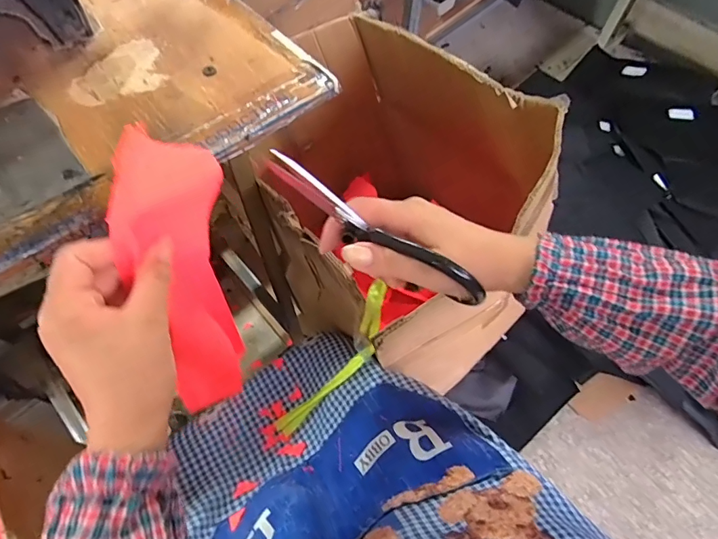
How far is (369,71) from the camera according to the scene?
2.703 ft

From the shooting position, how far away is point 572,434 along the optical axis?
3.504ft

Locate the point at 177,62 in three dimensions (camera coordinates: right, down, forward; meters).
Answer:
(-0.187, -0.214, 0.472)

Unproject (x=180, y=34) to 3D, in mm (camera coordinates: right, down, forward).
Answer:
(-192, -252, 491)

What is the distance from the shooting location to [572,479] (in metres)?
1.029

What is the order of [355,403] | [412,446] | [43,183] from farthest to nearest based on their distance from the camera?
[355,403], [412,446], [43,183]

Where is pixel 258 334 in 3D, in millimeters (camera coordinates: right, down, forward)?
(-252, 163, 1142)

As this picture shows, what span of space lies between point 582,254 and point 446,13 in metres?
1.405

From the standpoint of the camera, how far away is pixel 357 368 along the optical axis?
60.0 centimetres

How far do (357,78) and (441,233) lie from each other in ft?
2.031

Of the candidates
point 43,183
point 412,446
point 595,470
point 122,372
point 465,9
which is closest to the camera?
point 122,372

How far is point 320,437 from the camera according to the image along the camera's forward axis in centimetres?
59.9

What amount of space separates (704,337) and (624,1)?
1.495 meters

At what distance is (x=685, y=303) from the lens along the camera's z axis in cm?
29.4

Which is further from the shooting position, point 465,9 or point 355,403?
point 465,9

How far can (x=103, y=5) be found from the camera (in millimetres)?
518

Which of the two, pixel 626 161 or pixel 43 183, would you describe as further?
pixel 626 161

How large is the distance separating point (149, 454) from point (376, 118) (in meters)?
0.799

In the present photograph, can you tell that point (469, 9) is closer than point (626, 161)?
No

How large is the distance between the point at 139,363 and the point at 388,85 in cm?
72.2

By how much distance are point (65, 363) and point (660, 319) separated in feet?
1.225

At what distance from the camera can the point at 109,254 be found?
11.34 inches

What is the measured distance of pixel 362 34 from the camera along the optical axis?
2.442 ft
